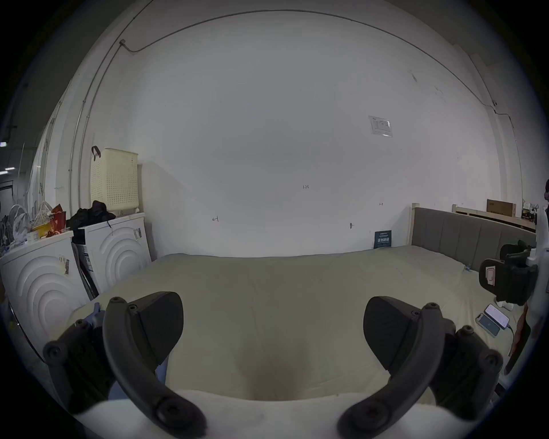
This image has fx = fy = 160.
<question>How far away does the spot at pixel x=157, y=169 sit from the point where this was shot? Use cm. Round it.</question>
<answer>Approx. 106 centimetres</answer>
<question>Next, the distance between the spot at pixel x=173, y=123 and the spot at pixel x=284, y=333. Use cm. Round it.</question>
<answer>Approx. 154 centimetres</answer>
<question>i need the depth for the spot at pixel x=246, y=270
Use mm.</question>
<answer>Approx. 884 millimetres</answer>
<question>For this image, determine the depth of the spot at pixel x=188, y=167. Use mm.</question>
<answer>Approx. 1061 millimetres</answer>
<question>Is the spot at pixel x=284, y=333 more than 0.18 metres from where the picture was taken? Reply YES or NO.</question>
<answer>YES</answer>
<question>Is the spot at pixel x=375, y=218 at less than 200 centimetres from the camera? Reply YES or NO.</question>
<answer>YES</answer>
